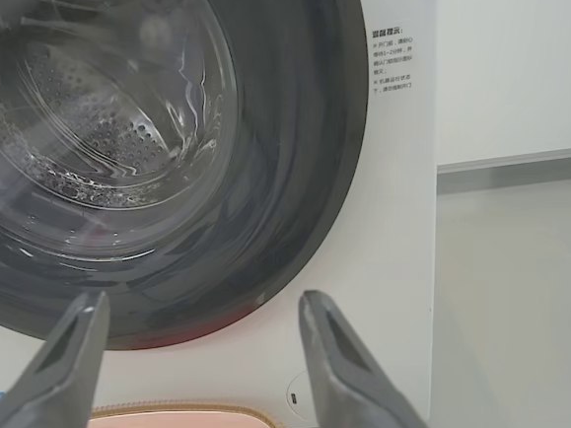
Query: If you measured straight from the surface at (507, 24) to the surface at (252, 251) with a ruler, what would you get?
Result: approximately 77.4 centimeters
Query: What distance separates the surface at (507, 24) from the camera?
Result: approximately 98.2 centimeters
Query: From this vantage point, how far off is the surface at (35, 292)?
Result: approximately 46.2 centimeters
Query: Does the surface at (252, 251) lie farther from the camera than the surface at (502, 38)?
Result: no
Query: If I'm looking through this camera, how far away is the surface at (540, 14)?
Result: approximately 97.3 centimeters
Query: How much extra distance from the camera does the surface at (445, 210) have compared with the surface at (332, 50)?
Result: approximately 75.8 centimeters
